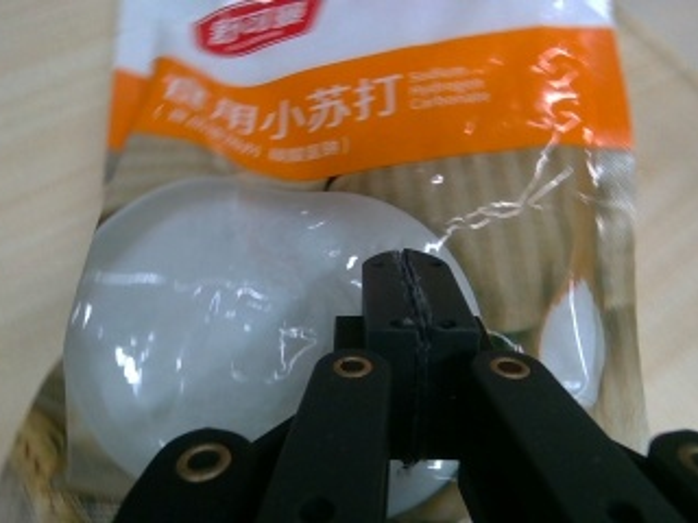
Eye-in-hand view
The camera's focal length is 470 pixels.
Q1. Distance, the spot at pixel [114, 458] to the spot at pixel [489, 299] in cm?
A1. 9.3 centimeters

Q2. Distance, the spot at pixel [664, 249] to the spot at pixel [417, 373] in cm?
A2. 10.9 centimeters

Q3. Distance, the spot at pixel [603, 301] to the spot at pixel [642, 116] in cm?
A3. 7.8 centimeters

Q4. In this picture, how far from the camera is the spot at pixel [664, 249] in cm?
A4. 14.3 centimeters

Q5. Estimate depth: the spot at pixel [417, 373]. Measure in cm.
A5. 8.0 centimeters

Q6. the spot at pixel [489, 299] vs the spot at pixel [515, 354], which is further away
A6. The spot at pixel [489, 299]

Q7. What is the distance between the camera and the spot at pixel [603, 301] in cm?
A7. 12.6 centimeters

